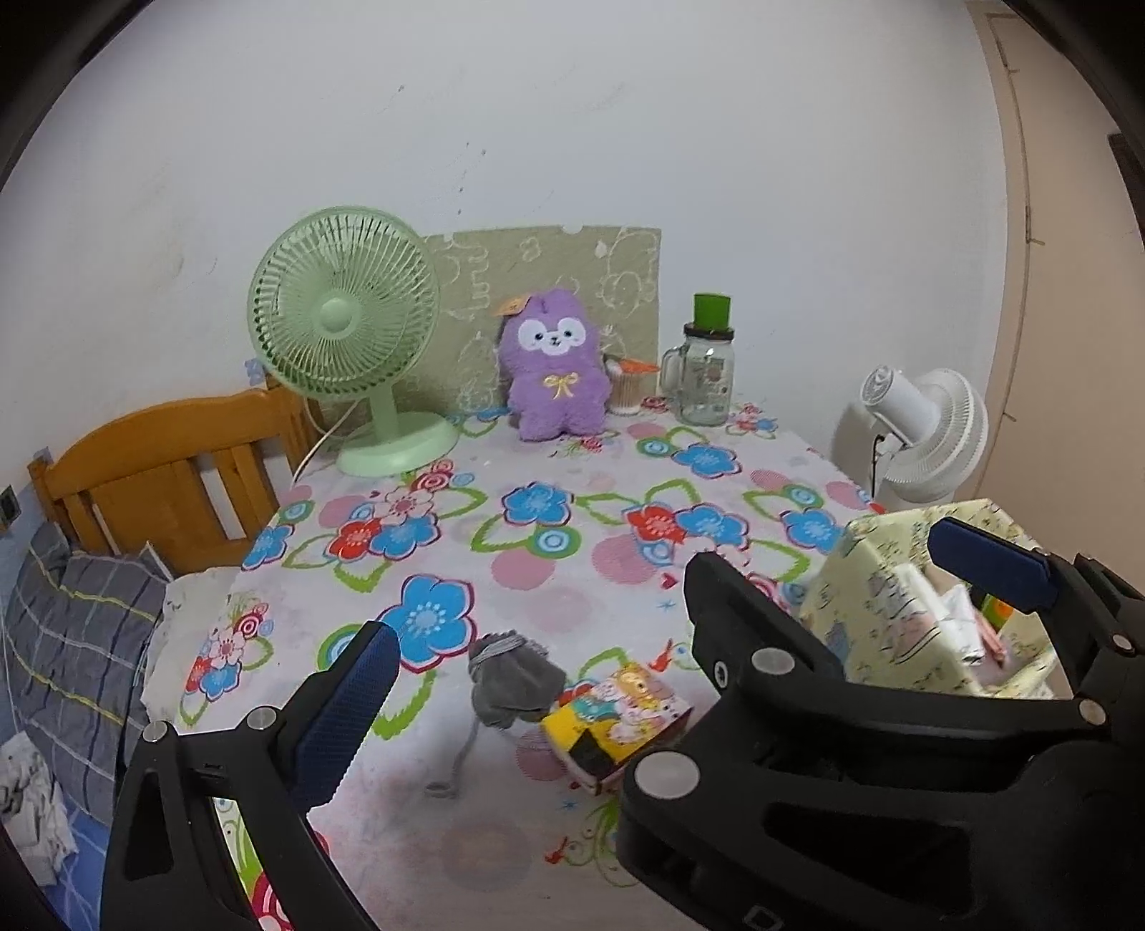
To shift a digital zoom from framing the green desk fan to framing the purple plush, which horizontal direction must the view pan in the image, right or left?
Right
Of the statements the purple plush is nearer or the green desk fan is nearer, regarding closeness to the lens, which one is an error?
The purple plush is nearer
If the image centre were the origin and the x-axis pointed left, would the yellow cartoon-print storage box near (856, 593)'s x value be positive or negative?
Negative
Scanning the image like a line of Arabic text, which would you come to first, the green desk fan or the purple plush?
The purple plush
